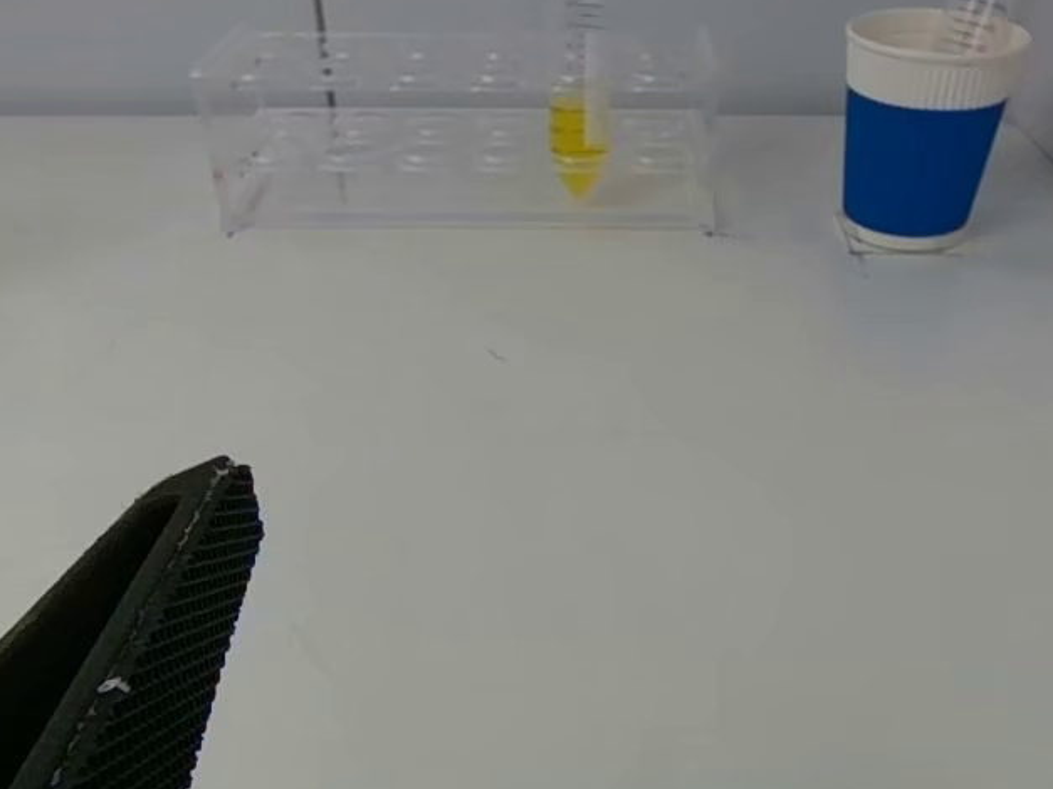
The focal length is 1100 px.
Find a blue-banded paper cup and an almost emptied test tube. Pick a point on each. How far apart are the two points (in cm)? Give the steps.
Blue-banded paper cup: pixel (924, 96), depth ≈ 45.3 cm
Almost emptied test tube: pixel (573, 29), depth ≈ 63.8 cm
Offset in the image plane ≈ 18.6 cm
Depth offset = 63.8 - 45.3 = 18.5 cm
Distance = sqrt(offset in the image plane^2 + depth offset^2) = sqrt(18.6^2 + 18.5^2) = 26.2 cm
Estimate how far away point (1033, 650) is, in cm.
30.5
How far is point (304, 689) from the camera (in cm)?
29.3
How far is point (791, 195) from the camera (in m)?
0.560
